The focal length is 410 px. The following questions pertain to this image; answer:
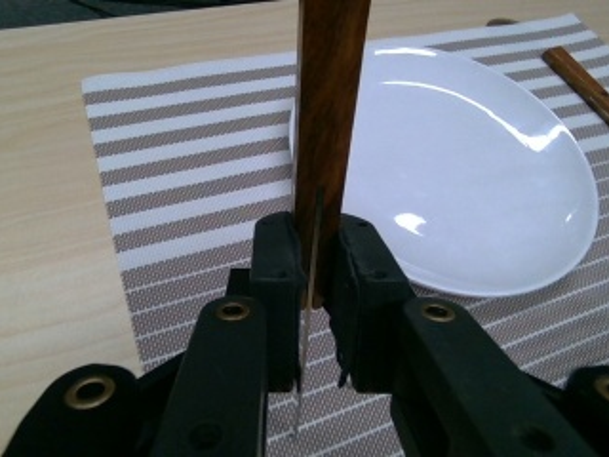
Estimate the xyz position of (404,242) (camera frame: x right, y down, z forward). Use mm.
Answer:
(58, 8, 245)

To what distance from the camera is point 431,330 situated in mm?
69

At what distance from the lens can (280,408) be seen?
0.194m

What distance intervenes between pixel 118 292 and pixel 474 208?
0.217 meters

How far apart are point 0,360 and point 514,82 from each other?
0.368 metres

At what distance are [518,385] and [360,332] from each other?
29 millimetres

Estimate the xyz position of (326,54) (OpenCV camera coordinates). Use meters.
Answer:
(0.004, -0.030, 0.072)

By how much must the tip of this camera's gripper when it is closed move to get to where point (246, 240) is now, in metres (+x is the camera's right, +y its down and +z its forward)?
(-0.036, -0.001, 0.121)

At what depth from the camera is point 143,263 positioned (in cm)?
21.7

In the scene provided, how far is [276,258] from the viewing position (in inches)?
3.27

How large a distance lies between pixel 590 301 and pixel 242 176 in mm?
221

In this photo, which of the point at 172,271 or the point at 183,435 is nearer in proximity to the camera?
the point at 183,435

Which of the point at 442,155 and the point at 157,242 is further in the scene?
the point at 442,155

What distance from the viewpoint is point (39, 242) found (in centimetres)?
21.3

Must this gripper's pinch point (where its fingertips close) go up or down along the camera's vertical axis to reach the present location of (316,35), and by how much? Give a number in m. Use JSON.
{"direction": "up", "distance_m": 0.040}

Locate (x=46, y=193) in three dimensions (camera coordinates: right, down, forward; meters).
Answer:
(-0.149, -0.020, 0.229)

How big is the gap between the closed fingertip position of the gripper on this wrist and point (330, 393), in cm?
11.5

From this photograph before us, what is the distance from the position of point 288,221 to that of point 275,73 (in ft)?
0.789

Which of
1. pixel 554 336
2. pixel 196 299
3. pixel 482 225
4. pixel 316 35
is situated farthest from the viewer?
pixel 482 225

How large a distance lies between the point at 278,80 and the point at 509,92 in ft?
0.560

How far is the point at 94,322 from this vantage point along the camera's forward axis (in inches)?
7.81

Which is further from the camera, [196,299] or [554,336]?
[554,336]

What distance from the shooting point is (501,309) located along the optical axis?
0.791 ft

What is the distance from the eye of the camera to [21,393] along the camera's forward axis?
0.178m

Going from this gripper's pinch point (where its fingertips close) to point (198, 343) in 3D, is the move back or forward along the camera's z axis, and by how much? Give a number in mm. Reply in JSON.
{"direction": "back", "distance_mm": 52}

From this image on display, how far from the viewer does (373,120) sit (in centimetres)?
29.1

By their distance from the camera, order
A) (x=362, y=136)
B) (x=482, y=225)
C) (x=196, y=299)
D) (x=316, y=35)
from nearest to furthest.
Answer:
(x=316, y=35)
(x=196, y=299)
(x=482, y=225)
(x=362, y=136)
